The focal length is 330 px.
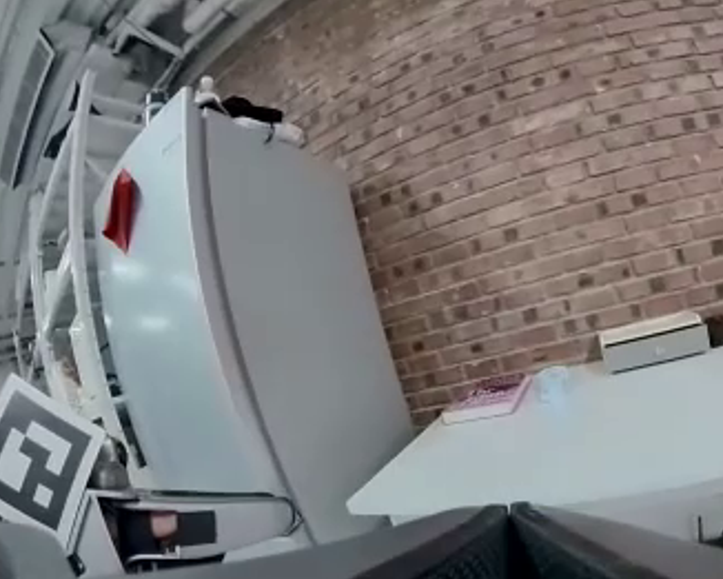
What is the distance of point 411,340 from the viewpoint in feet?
3.436

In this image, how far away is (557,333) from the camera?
786mm

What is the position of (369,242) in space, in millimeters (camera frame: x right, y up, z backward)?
(22, 150, -1133)

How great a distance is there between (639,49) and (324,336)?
3.780 feet

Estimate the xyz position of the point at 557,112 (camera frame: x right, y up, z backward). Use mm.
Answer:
(491, 520, -788)

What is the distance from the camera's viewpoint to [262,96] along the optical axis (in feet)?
4.859

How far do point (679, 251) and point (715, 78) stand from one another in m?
0.538

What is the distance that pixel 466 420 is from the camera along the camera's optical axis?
2.082ft

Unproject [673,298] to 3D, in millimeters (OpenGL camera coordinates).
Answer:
(765, 6, -604)

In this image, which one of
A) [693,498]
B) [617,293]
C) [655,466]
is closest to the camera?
[693,498]

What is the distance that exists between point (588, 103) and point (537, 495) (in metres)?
0.975

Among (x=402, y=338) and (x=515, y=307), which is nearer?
(x=515, y=307)

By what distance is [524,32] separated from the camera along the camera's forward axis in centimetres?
84.2

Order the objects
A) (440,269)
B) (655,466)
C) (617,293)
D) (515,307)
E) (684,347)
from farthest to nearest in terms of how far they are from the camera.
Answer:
(440,269) > (515,307) > (617,293) > (684,347) > (655,466)

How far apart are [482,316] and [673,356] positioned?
52.5 centimetres

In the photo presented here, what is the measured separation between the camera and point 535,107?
2.705 ft

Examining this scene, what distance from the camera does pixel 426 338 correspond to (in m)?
1.017

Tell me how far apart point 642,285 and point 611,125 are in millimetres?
453

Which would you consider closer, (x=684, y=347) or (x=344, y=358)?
(x=684, y=347)

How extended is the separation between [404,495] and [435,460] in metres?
0.103

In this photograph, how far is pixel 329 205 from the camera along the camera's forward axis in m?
0.984

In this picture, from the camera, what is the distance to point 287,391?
675mm

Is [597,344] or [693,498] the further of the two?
[597,344]
